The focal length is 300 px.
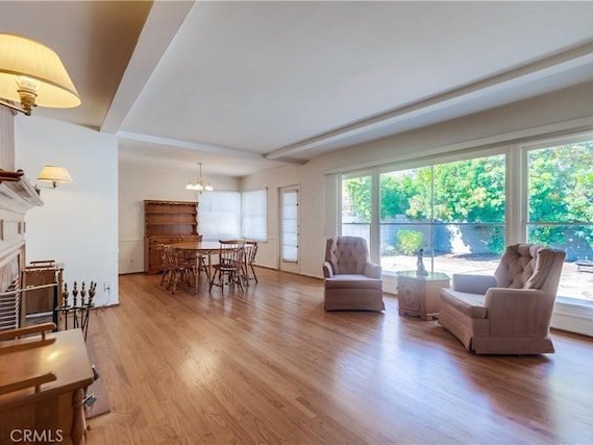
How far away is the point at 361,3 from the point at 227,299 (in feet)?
13.2

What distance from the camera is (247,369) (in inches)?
96.0

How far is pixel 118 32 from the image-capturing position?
7.08 ft

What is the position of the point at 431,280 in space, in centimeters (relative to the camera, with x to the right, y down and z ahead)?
(171, 74, 382)

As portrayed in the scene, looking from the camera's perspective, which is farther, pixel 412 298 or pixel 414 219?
pixel 414 219

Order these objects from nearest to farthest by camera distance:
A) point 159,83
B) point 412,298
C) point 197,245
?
point 159,83 → point 412,298 → point 197,245

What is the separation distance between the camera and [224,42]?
2.29 meters

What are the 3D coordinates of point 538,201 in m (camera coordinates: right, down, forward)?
(2.84, -0.25, 3.59)

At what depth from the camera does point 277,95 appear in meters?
3.29

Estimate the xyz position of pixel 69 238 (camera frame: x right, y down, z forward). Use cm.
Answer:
(-311, 21, 393)

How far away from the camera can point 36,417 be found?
3.19 ft

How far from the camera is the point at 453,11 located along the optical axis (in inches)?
80.0

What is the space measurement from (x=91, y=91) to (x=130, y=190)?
14.2ft

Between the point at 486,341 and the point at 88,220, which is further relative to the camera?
the point at 88,220

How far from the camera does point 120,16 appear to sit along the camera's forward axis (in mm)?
1976

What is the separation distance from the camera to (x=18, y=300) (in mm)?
2050

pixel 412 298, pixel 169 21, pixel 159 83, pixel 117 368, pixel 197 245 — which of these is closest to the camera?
pixel 169 21

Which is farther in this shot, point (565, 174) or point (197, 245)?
point (197, 245)

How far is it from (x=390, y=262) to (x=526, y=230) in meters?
1.99

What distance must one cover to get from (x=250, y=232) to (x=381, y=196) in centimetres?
440

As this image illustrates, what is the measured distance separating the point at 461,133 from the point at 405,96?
1.30 metres

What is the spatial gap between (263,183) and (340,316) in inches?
194

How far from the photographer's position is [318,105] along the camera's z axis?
11.9ft
